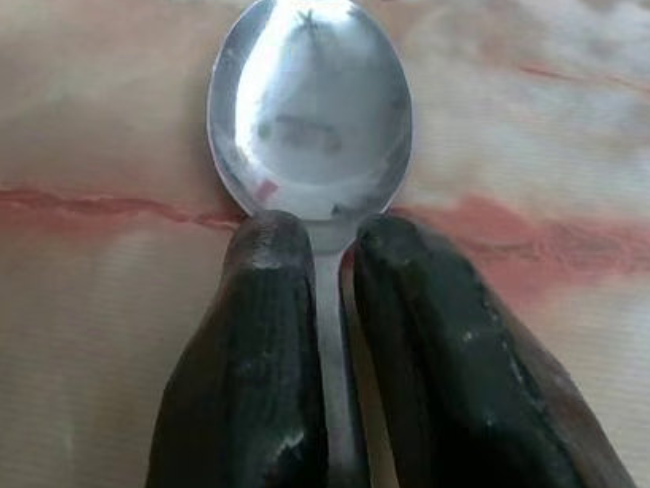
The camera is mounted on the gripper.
**depth of the spoon at x=310, y=124**
Seen from the camera, the spoon at x=310, y=124 lies at a depth of 12.8 cm.

**depth of point x=78, y=329**
Seen from the camera, point x=78, y=329 lies at a depth of 10.2 cm.

**depth of point x=113, y=48**
Seen from the camera, point x=113, y=48 lies at a depth of 14.1 cm.

**depth of point x=32, y=471**
Seen from the camera, point x=32, y=471 lies at a depth of 9.0 cm.

**depth of point x=215, y=156**
Seen from the camera, point x=215, y=156 lies at a depth of 12.5 cm.

**depth of point x=65, y=115**
Seen from the camera, point x=65, y=115 lies at a depth of 12.9 cm.

**What is the depth value of point x=297, y=86?**
Seen from the camera, point x=297, y=86 lies at a depth of 13.0 cm.

